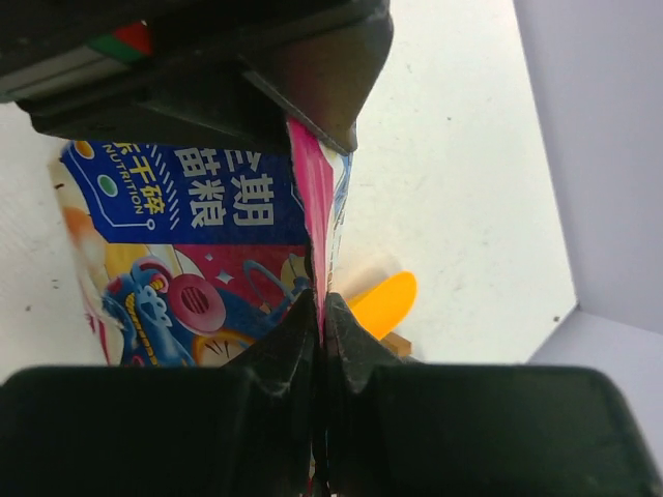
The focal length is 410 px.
side-to-side offset of the yellow scoop located at 380,308 from fingertips
Measure in centimeters.
=> 5.9 to the right
Forward gap along the gripper's axis between gripper tips and the yellow scoop located at 380,308 in centimeters? Digits only.
=> 15.5
